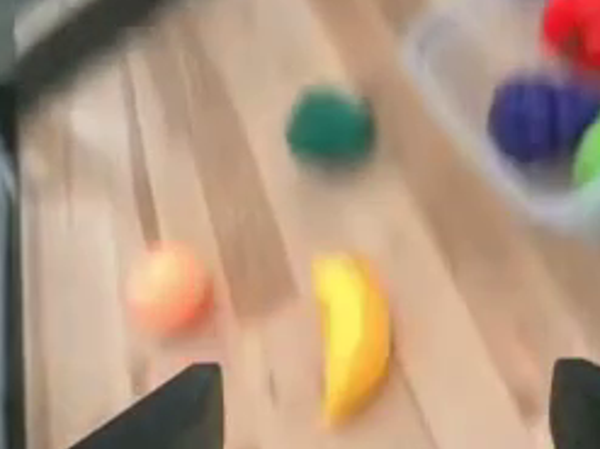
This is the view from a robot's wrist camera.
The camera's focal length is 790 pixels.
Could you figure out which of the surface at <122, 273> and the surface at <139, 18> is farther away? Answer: surface at <139, 18>
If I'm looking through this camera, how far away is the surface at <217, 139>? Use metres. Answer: 0.611
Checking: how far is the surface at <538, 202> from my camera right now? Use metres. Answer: 0.342
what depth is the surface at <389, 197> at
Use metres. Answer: 0.485
